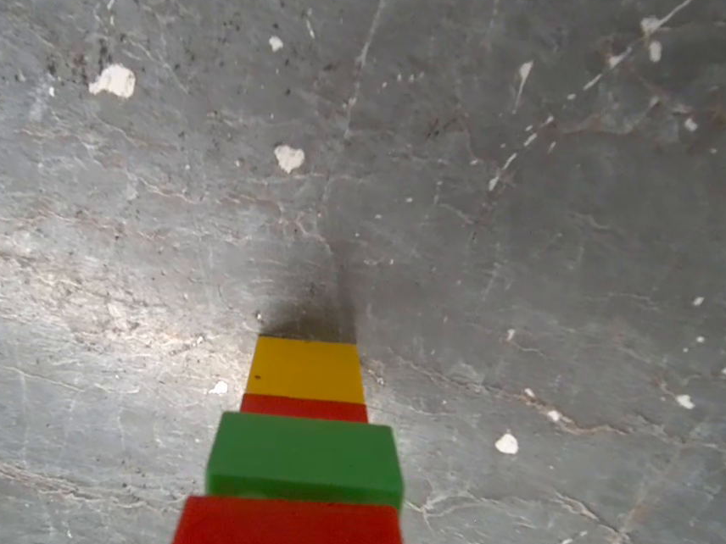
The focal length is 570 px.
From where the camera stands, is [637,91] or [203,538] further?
[637,91]

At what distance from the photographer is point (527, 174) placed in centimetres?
17.2

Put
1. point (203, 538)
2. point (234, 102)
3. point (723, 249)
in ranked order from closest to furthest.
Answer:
point (203, 538)
point (234, 102)
point (723, 249)

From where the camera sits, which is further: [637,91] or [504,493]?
[504,493]

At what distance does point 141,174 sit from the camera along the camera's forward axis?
0.16 meters

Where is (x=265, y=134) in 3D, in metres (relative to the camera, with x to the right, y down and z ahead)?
(-0.028, -0.035, 0.164)

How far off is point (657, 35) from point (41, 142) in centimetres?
16.7

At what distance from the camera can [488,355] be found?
0.18m

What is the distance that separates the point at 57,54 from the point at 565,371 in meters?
0.17

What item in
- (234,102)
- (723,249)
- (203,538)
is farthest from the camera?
(723,249)

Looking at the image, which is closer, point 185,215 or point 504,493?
point 185,215

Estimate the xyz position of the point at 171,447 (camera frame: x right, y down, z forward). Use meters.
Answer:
(-0.067, 0.057, 0.186)

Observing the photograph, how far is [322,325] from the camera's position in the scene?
0.18 meters

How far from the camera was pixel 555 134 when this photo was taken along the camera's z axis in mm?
171

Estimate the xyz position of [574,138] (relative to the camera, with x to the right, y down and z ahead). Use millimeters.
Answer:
(56, -32, 171)

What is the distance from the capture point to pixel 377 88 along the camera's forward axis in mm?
164

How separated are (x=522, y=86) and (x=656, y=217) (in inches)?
2.10

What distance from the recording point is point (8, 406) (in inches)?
7.02

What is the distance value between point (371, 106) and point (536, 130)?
45 millimetres

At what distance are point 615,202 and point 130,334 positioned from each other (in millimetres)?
149

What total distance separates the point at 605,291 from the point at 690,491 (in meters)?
0.08

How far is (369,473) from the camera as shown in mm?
93

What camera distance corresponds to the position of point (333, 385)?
0.15 metres
